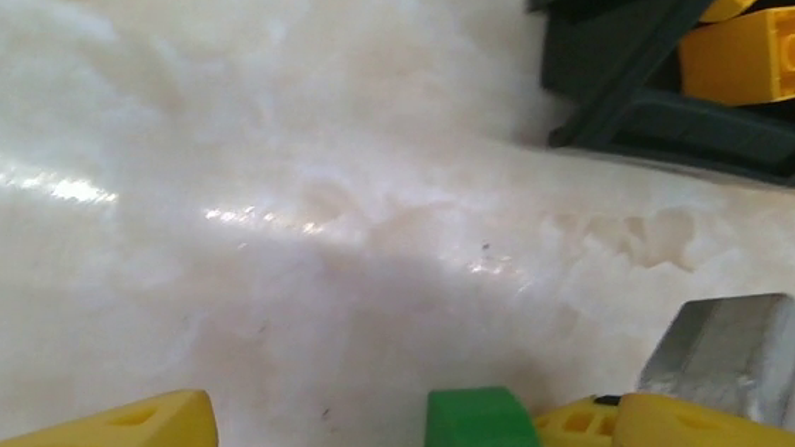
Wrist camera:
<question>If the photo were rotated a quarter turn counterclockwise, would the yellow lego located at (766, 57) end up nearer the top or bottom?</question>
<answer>Top</answer>
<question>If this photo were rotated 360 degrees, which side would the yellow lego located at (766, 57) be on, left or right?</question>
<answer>Right</answer>
